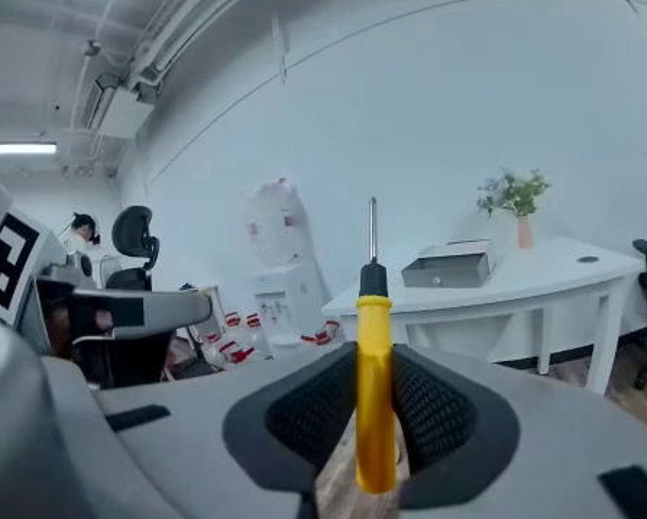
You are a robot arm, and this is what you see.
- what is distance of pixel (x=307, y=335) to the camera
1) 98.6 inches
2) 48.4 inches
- 2)
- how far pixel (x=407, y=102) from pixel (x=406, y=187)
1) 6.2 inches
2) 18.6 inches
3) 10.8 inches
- 2)
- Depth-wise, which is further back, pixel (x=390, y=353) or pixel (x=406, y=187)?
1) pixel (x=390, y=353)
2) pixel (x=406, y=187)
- 2)
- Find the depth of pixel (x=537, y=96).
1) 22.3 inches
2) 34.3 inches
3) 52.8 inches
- 1)
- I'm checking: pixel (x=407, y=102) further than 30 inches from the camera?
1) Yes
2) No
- 1)
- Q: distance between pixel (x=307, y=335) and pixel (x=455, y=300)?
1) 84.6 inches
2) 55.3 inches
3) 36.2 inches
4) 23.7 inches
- 3)
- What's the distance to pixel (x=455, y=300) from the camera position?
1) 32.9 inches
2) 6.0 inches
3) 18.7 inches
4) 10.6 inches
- 3)
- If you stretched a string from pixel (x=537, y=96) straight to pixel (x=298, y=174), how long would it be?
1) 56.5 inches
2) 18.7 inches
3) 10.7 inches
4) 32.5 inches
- 1)
